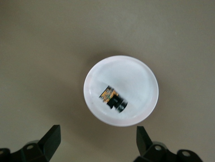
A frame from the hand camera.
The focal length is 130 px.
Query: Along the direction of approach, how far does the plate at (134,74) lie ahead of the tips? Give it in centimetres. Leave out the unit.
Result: 15.8
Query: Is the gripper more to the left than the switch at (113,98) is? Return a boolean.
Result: true
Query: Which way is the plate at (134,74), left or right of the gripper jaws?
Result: right
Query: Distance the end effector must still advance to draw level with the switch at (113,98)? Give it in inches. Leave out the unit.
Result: 5.9
